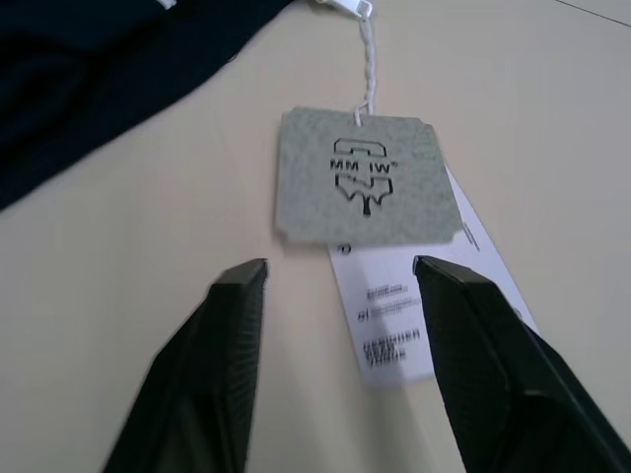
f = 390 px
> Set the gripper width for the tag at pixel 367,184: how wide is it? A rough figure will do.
Around 75 millimetres
